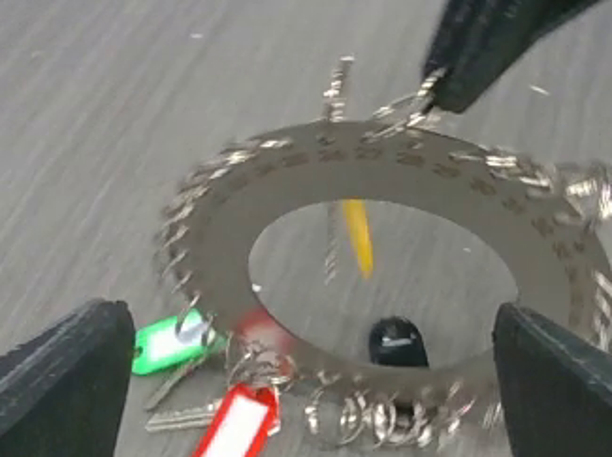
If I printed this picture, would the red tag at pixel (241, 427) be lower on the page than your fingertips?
Yes.
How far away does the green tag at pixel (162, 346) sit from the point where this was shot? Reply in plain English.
Close to 30.0 cm.
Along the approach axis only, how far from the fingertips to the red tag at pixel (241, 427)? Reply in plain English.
The red tag at pixel (241, 427): 4.0 cm.
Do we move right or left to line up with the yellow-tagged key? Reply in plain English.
For the yellow-tagged key, it's right.
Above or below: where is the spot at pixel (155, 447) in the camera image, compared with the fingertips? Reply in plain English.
The spot at pixel (155, 447) appears below the fingertips in the camera image.
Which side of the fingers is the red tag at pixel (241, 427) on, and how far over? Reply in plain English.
From here, 2.9 cm left.
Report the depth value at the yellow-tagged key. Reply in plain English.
It's about 33.0 cm away.
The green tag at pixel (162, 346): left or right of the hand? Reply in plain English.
Left!
